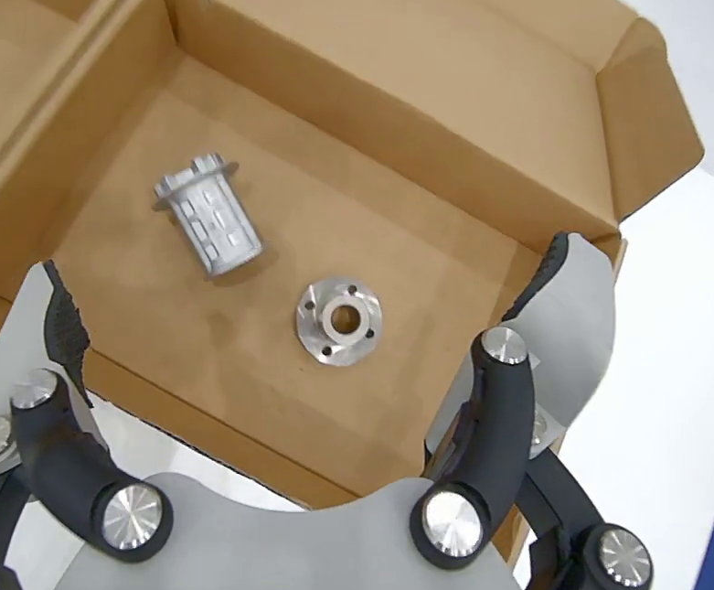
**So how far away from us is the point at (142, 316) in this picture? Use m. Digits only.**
0.265

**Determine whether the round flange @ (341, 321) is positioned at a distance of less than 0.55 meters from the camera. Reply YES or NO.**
YES

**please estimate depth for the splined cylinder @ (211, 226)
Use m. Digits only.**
0.237

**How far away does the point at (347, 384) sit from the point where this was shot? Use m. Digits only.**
0.296

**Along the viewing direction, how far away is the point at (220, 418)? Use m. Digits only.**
0.274

